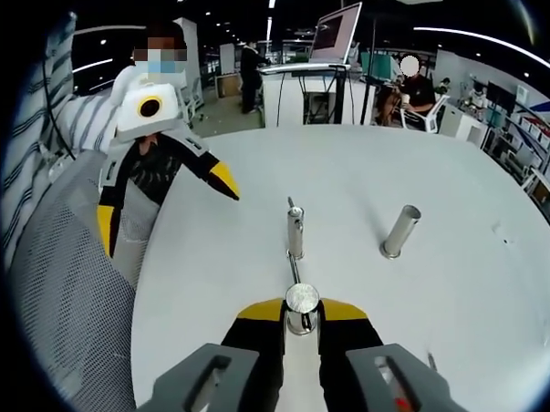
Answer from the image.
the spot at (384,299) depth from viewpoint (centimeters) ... 14.8
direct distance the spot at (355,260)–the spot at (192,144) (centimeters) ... 22.8
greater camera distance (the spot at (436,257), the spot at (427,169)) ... spot at (427,169)
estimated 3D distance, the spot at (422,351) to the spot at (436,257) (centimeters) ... 12.1
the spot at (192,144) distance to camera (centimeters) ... 21.1
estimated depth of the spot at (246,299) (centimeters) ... 16.5
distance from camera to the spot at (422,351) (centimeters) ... 9.7
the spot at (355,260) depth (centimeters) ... 18.6
